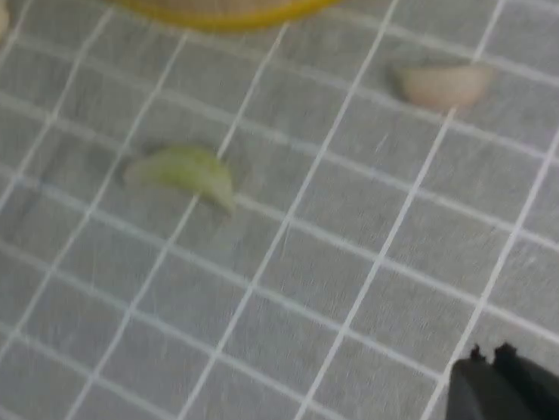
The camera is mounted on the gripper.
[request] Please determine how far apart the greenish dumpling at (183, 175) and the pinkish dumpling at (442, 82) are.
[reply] Approximately 13.3cm
